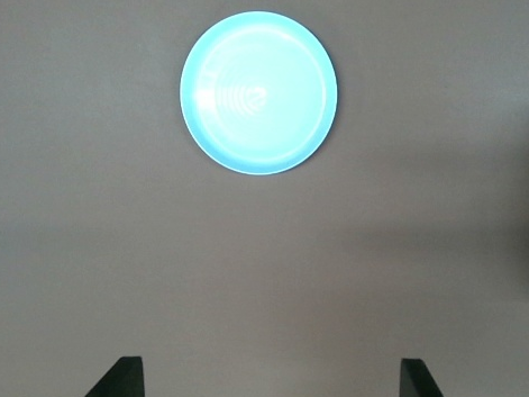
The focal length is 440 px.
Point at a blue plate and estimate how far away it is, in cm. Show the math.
Position in the image: (257, 92)
Edge pixels: (258, 11), (258, 174)
Span in pixels = 174 − 11 = 163 px
Actual span ≈ 18.6 cm
Distance = focal length × actual span ÷ span in pixels = 440 × 18.6 ÷ 163 = 50.2 cm
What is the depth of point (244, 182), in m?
0.55
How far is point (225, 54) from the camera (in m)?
0.51
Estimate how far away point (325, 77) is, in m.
0.51
